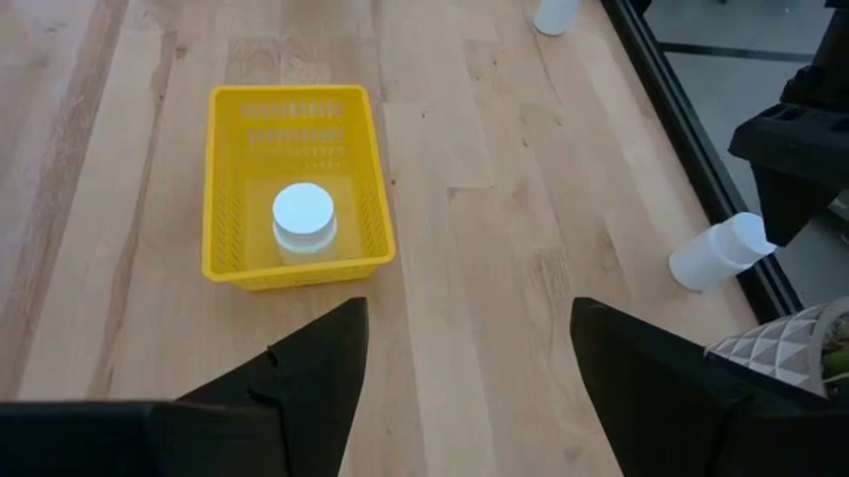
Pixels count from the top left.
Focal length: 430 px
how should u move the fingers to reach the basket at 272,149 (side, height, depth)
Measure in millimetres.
Left: 134 mm, up: 3 mm, forward: 253 mm.

